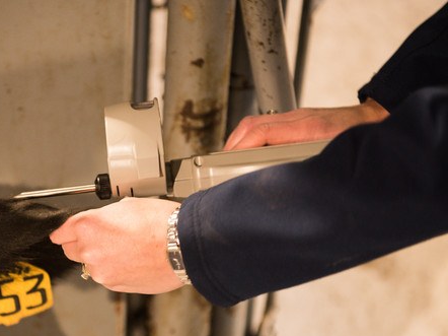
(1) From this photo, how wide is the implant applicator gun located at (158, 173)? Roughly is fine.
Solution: ~8 cm
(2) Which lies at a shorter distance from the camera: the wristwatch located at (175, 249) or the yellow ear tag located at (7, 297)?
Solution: the wristwatch
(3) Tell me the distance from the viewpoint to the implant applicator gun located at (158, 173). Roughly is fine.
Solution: ~82 cm
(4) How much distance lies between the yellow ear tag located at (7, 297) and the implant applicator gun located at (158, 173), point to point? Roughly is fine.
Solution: ~17 cm
